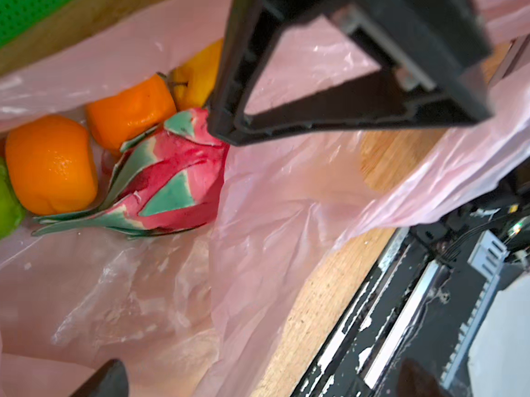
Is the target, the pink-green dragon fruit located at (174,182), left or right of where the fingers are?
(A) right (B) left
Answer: B
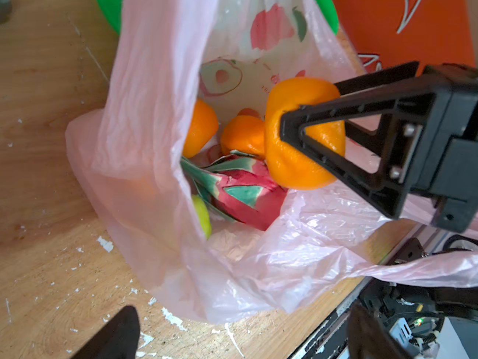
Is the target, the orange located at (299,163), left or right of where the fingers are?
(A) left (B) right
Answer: B
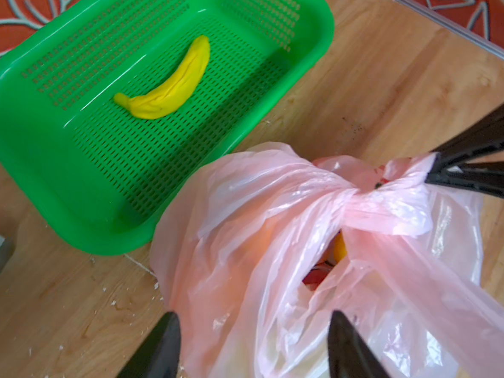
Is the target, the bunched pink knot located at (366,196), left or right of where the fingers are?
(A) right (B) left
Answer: A
